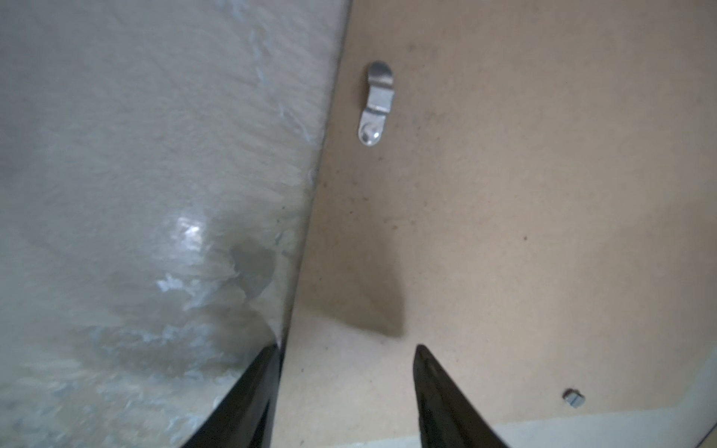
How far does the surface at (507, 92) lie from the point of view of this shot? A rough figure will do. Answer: 8cm
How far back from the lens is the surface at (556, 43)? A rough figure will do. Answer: 8cm
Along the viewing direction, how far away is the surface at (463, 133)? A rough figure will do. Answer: 8cm
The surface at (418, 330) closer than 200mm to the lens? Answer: yes
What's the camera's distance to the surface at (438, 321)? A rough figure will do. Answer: 10cm
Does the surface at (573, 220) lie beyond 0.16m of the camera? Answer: no
